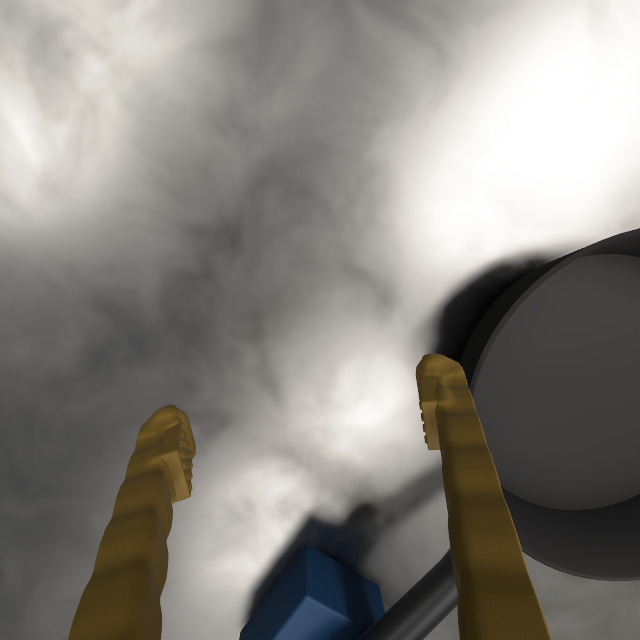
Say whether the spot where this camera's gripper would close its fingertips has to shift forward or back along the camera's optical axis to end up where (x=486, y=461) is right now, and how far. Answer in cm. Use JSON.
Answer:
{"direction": "back", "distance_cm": 7.5}

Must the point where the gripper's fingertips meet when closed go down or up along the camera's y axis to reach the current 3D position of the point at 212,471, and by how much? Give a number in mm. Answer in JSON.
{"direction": "down", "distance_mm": 57}

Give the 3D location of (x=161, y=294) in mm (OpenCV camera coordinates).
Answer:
(-90, -14, 223)

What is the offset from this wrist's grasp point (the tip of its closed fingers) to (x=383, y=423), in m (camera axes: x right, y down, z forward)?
(0.046, 0.027, 0.072)

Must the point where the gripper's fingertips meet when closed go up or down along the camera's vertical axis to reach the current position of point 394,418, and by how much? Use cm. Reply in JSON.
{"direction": "down", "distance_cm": 2.4}

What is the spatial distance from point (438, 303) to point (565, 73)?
13.8 cm

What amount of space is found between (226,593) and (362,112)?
0.307 m

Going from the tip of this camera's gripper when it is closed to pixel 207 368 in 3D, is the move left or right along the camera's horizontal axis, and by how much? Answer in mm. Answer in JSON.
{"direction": "left", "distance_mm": 60}

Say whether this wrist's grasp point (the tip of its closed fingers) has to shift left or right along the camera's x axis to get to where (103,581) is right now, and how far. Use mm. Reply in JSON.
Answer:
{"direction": "left", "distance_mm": 38}

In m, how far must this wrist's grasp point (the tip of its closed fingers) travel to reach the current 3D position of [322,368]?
0.065

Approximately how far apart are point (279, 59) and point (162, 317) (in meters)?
0.152

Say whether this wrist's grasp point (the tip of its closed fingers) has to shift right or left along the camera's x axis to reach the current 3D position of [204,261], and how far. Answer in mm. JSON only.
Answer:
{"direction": "left", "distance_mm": 58}

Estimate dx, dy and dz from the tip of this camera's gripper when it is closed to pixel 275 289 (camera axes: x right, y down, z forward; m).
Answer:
(-0.019, -0.054, 0.055)

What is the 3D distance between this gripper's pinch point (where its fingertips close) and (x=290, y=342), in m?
0.066

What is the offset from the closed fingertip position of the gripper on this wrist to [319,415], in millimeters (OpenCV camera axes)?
(6, 21, 70)

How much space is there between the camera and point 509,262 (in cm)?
22.7

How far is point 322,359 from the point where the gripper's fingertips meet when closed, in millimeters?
65

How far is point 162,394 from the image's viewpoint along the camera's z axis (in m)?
0.233

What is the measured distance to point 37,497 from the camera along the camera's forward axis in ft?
0.794

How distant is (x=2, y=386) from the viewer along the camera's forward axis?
22.9 centimetres
